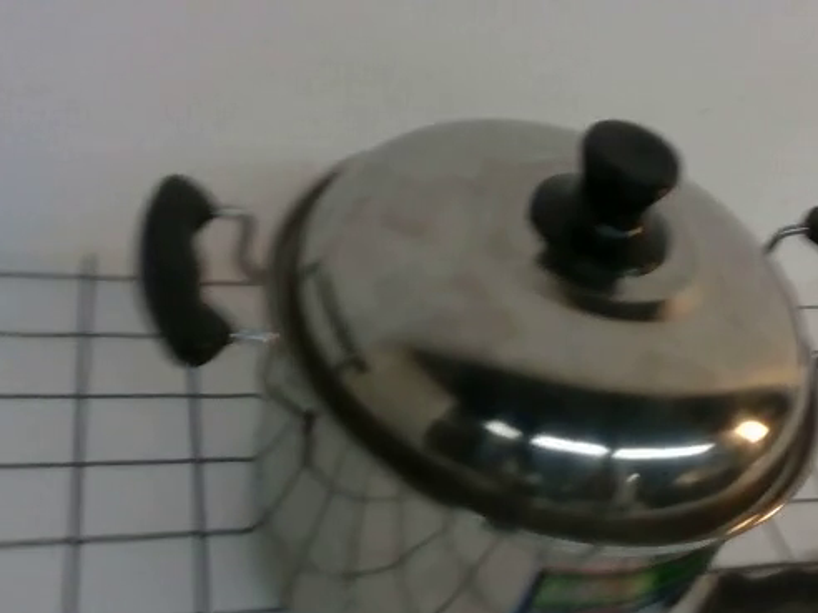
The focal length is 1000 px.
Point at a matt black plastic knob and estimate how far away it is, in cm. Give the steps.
Location: (629, 165)
Endpoints: (630, 123), (630, 230)
Span in the image = 230 - 123 = 107 px
Actual span: about 3.8 cm
Distance from the camera = focal length * actual span / span in the image = 1000 * 3.8 / 107 = 35.5 cm
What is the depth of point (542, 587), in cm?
35.5
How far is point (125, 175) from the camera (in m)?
0.517
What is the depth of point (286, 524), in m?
0.398
